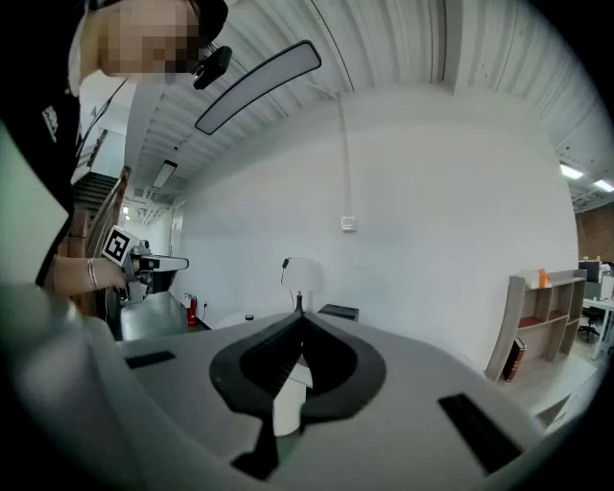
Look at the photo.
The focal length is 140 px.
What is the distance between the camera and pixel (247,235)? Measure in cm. 131.2 centimeters.
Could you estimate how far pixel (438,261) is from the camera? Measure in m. 0.609 meters.
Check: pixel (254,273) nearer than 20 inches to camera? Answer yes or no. No.
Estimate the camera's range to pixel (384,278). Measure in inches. 29.4 inches.
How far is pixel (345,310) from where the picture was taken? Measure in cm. 77.3 centimeters.
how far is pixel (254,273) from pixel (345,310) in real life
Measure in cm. 83.0 centimeters.
